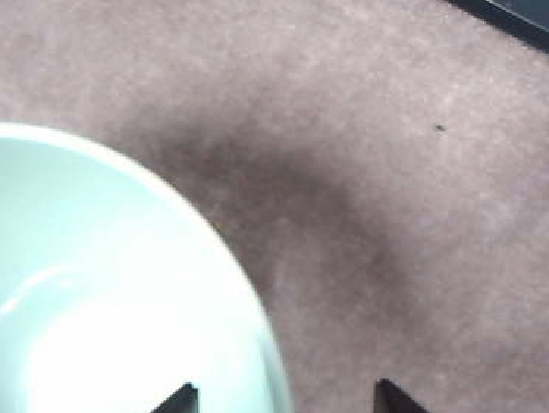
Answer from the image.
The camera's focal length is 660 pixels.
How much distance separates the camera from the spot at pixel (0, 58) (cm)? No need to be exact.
19cm
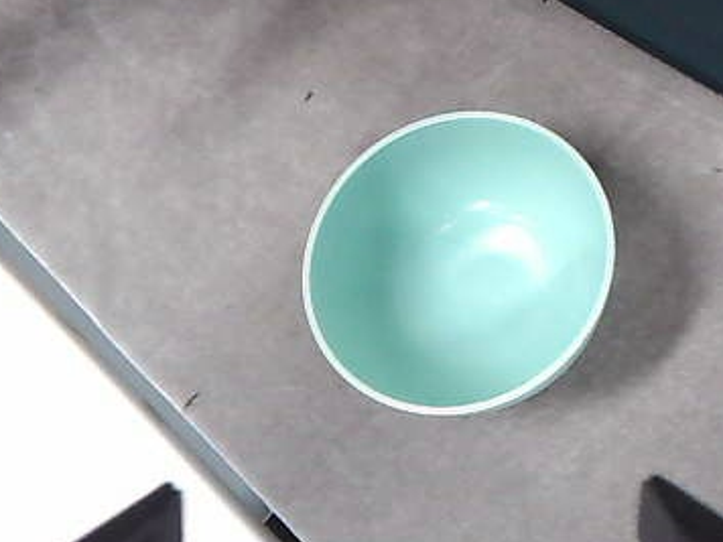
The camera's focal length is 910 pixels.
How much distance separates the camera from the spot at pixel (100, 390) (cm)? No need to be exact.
44cm
